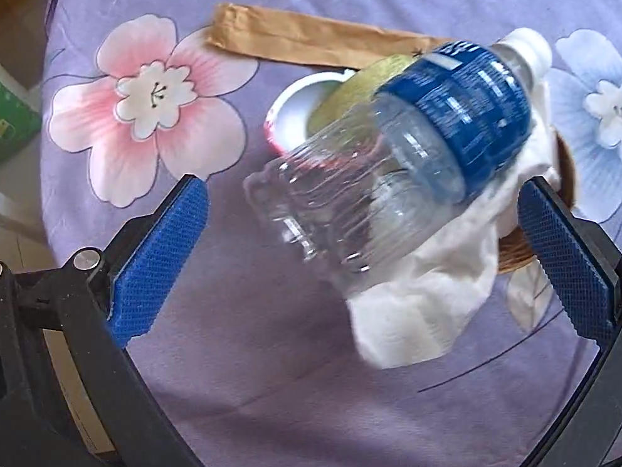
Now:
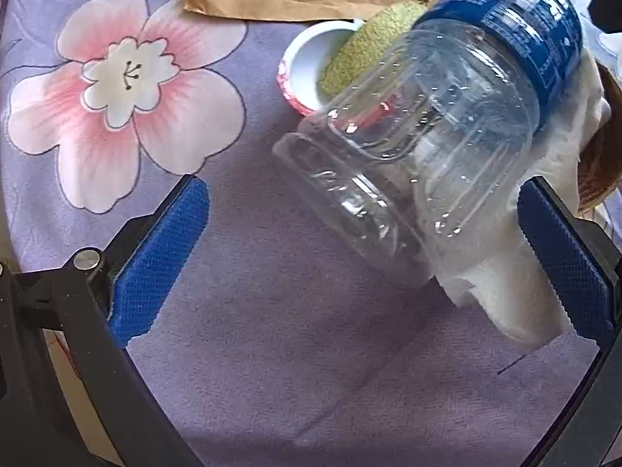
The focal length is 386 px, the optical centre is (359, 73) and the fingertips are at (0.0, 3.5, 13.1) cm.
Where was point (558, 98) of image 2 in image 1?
[491, 171]
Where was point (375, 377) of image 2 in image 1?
[314, 372]
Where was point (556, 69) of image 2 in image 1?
[485, 148]
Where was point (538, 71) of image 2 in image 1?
[461, 150]
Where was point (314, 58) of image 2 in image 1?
[306, 102]
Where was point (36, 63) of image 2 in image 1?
[77, 73]
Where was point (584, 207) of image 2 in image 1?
[507, 267]
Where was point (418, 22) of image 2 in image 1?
[377, 91]
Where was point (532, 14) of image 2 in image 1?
[469, 97]
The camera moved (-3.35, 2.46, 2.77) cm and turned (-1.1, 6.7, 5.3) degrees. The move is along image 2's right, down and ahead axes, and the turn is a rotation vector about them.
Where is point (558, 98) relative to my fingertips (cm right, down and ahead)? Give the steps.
Match in image 1: (491, 171)
Lens distortion: too large to triangulate
Depth ≈ 13.0 cm
Right of the camera ≈ 7.4 cm
Down from the camera ≈ 0.9 cm
Offset = (right, down, depth) - fingertips = (7.4, 0.9, 13.0) - (0.0, 3.5, 13.1) = (7.4, -2.6, -0.1) cm
Between the fingers? no
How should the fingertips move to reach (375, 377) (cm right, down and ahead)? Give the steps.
Match in image 1: (314, 372)
Lens distortion: too large to triangulate
Depth ≈ 12.4 cm
Right of the camera ≈ 0.7 cm
Down from the camera ≈ 12.7 cm
Offset = (right, down, depth) - fingertips = (0.7, 12.7, 12.4) - (0.0, 3.5, 13.1) = (0.7, 9.2, -0.7) cm
Between the fingers? no
